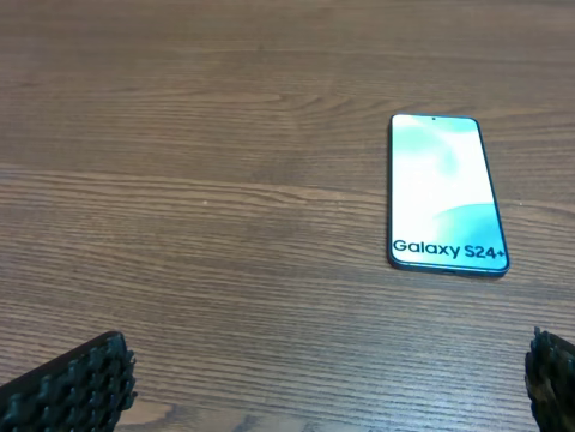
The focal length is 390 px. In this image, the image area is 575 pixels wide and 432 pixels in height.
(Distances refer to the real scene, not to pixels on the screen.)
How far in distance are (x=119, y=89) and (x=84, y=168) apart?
11.7cm

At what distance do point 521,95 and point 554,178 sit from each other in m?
0.115

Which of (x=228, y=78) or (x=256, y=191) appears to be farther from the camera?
(x=228, y=78)

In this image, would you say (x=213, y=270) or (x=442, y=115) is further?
(x=442, y=115)

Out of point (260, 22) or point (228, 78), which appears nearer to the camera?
point (228, 78)

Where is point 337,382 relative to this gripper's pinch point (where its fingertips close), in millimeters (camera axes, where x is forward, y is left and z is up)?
(108, -20, -53)

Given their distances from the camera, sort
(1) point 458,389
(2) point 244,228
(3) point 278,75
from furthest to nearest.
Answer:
(3) point 278,75, (2) point 244,228, (1) point 458,389

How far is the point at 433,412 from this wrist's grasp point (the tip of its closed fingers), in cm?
13.2

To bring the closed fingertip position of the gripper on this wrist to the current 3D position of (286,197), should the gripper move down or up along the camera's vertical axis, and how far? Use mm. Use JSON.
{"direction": "up", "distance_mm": 48}

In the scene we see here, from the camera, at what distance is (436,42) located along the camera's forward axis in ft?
1.416

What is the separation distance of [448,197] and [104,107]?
0.322 m

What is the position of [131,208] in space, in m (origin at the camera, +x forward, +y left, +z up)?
(0.295, 0.114, 0.006)

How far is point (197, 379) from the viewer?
0.211 metres

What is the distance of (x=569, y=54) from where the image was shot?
401 mm

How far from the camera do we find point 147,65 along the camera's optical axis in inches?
16.95

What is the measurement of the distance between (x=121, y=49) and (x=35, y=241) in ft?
0.890

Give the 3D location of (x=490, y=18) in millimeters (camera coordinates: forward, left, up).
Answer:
(466, -254, 247)

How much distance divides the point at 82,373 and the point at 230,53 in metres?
0.420

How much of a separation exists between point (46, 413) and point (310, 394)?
157mm

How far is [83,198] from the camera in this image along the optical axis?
1.001 feet

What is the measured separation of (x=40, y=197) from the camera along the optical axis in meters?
0.309

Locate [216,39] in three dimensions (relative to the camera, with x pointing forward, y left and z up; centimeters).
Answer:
(46.3, 8.3, 20.7)

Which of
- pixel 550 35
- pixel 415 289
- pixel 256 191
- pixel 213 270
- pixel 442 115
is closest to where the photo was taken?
pixel 415 289

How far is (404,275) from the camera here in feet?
0.788

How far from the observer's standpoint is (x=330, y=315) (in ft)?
0.747

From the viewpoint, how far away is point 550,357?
84 millimetres

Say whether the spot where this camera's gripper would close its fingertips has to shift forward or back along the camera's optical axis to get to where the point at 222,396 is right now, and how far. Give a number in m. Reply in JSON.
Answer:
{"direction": "forward", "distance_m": 0.109}
